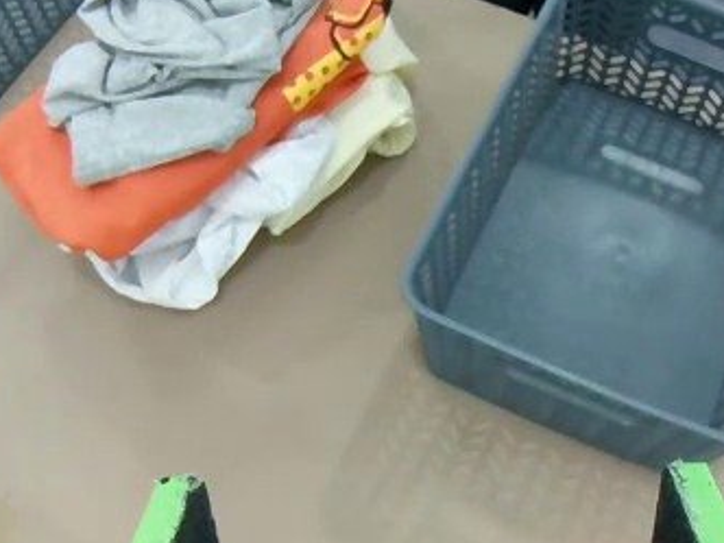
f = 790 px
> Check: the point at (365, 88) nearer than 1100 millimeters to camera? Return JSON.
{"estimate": true}
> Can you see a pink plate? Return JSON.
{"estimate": false}
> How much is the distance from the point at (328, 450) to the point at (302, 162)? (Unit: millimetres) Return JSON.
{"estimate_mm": 193}
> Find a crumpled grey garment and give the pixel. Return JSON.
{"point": [184, 35]}
